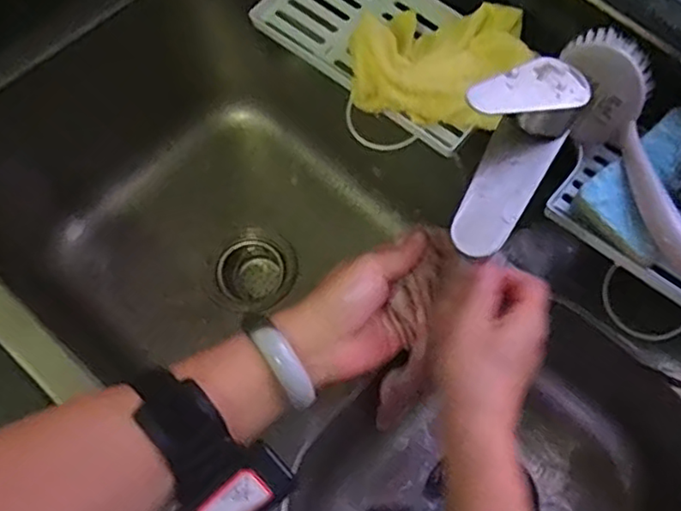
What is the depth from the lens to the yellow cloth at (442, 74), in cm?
47.3
